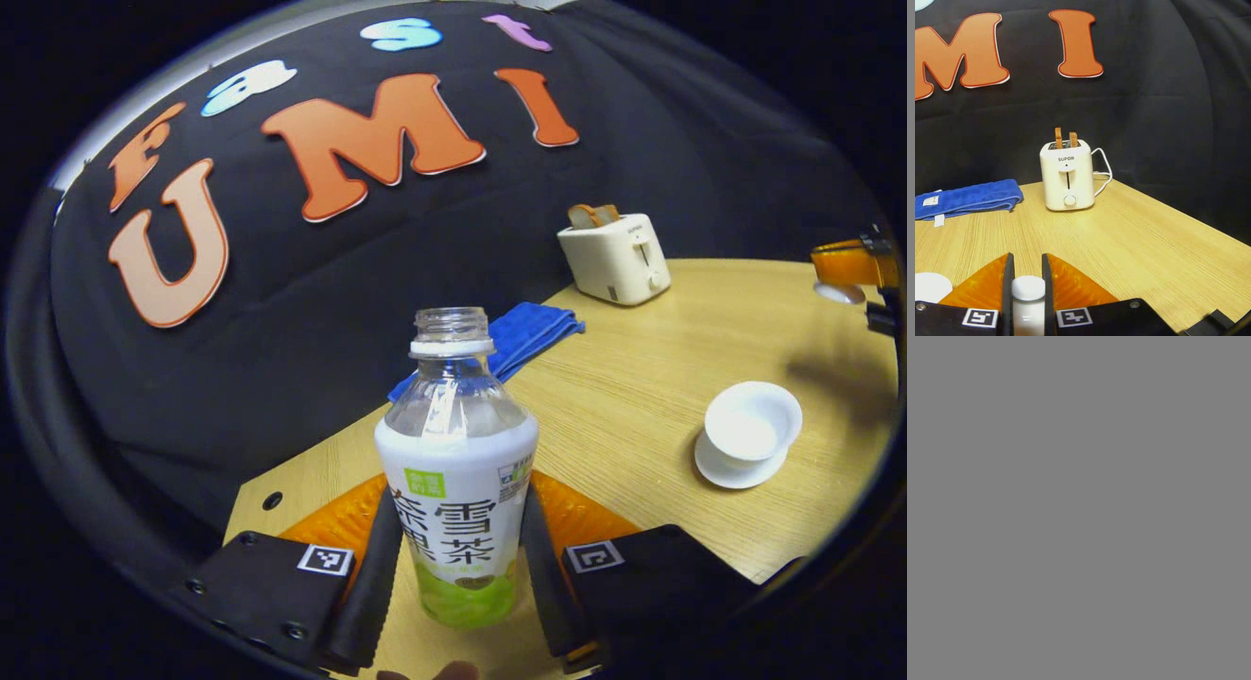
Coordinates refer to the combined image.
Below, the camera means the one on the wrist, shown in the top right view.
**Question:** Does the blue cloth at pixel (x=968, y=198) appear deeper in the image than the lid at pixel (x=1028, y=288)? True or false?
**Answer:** true

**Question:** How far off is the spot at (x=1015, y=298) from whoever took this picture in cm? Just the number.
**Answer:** 8.4

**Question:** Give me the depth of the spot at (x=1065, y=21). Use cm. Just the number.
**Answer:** 53.5

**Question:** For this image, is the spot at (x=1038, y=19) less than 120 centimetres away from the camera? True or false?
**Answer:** true

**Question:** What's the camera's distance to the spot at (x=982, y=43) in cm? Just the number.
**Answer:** 47.0

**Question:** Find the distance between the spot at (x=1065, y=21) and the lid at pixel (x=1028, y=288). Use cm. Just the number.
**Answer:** 79.1

